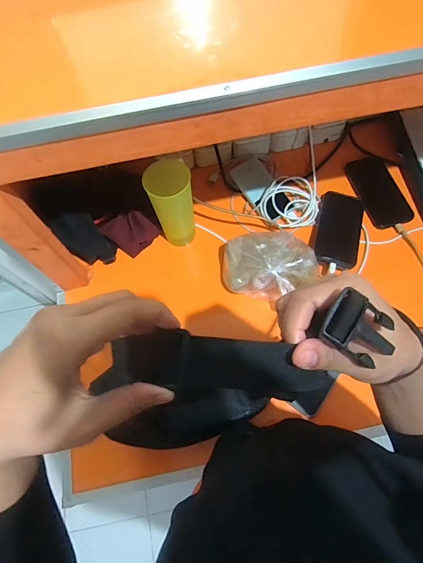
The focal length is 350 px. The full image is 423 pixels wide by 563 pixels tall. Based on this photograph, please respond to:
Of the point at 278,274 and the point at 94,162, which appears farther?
the point at 278,274

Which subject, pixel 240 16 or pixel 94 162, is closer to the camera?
pixel 94 162

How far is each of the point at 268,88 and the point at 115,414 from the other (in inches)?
13.00

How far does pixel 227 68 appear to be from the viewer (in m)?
0.81

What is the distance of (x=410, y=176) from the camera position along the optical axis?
0.71 m

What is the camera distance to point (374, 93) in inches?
14.87

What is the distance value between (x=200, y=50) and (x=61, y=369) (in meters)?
0.83

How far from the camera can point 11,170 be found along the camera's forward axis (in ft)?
1.21

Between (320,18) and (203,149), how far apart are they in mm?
340

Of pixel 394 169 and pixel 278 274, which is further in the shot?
pixel 394 169

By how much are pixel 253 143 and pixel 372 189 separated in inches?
10.35

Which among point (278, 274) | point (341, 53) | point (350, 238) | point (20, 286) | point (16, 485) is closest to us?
point (16, 485)

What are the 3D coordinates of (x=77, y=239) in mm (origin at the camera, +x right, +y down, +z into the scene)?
(-226, -70, 585)

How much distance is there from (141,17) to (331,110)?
1.820 feet

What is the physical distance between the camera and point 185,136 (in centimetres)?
37.2

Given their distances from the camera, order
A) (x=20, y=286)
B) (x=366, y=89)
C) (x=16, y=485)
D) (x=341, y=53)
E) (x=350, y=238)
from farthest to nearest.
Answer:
(x=20, y=286) → (x=341, y=53) → (x=350, y=238) → (x=366, y=89) → (x=16, y=485)

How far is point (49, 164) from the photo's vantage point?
370mm

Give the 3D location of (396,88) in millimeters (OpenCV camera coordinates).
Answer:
(199, -208, 373)

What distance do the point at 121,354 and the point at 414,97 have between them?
1.556 ft

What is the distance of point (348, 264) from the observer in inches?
24.36

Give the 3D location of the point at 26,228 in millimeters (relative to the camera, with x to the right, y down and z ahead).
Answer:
(-245, -70, 460)

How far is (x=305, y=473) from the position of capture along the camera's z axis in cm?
27.6

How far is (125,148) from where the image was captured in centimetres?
37.3
